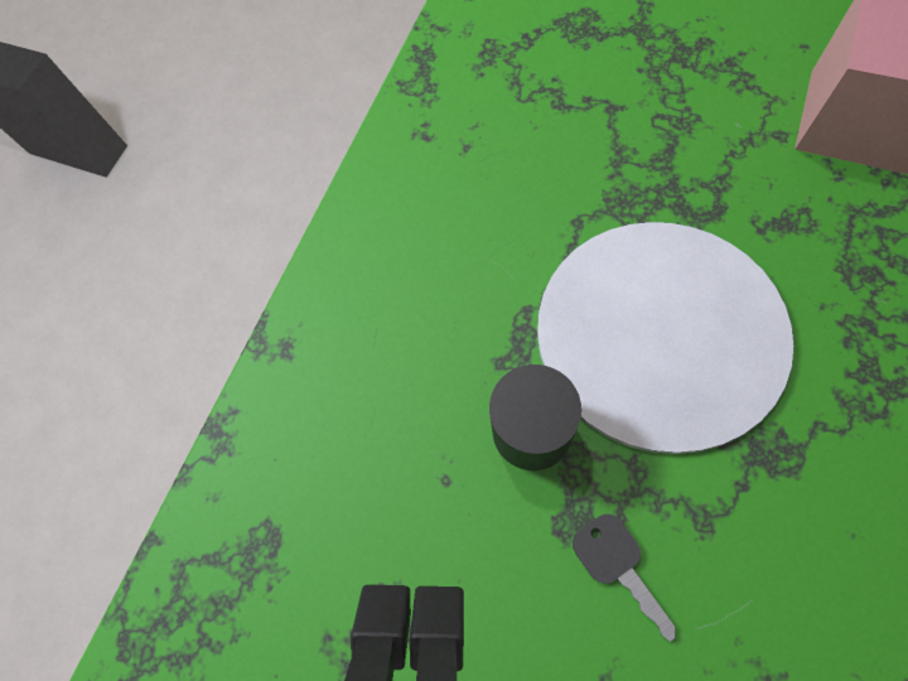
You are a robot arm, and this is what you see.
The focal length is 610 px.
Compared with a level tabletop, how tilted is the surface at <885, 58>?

0 degrees.

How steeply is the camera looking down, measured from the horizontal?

68 degrees.

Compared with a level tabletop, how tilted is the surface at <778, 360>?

0 degrees.

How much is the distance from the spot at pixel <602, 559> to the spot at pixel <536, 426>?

2.3 in.

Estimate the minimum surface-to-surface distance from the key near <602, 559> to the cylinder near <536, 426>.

1.0 in.

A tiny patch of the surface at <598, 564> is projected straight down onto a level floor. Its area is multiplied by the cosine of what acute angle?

0 degrees.

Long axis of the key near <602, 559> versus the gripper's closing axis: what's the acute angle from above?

55 degrees.

